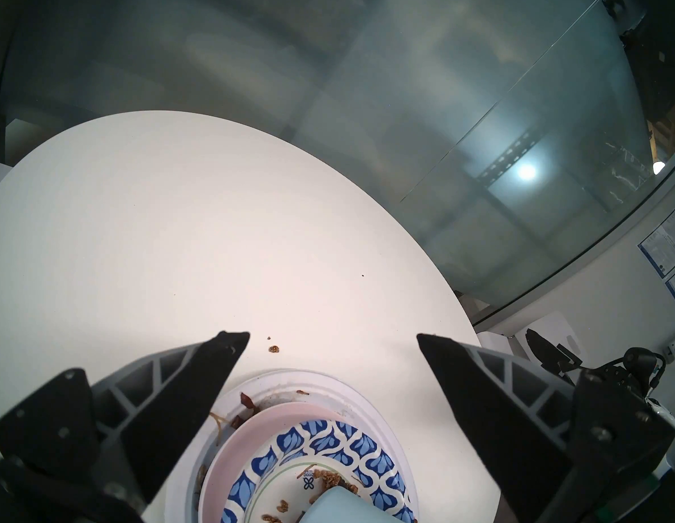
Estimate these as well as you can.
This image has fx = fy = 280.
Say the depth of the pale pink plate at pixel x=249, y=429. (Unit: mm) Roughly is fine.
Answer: 208
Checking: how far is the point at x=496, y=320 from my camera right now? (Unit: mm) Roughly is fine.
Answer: 1883
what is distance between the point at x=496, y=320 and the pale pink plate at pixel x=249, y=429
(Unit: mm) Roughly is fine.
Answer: 2085
